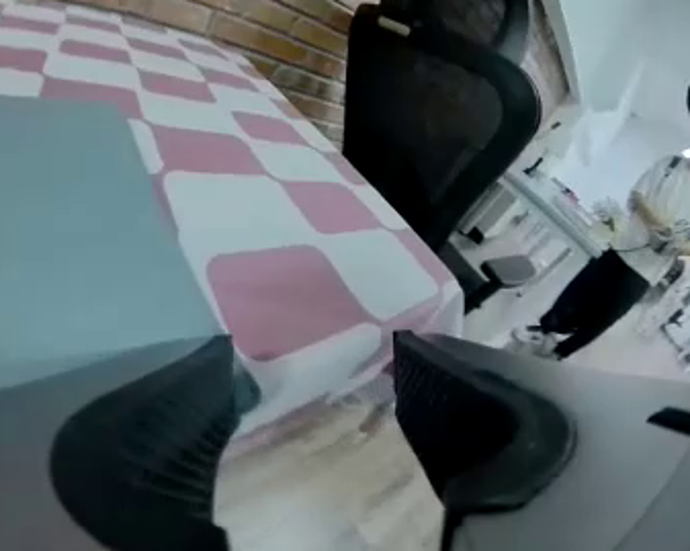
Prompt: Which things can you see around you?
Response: Checkered tablecloth, black office chair, brick wall, person, white desk

Prompt: Which has the larger distance to the camera, the point at <31, 152> or the table near <277, 209>?
Response: the table near <277, 209>

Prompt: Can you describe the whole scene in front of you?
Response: My two dark, ribbed gripper fingers are open beside a table covered with a pink and white checkered cloth, with a flat blue-grey surface at the left. A black mesh-backed office chair stands past the table, next to a brick wall. In the background on the right, a person in a light top and dark trousers stands in a bright room near a white desk.

Prompt: What's the depth of the point at <232, 87> in this frame?
Response: 32.8 cm

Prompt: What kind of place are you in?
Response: I'm in a bright indoor workspace with a brick wall and a light wood-look floor.

Prompt: Could you estimate how far the chair near <449, 91> is from the camera?
Response: 39.0 cm

Prompt: Tell me if the point at <283, 138> is beyond 60 cm from the camera.
Response: no

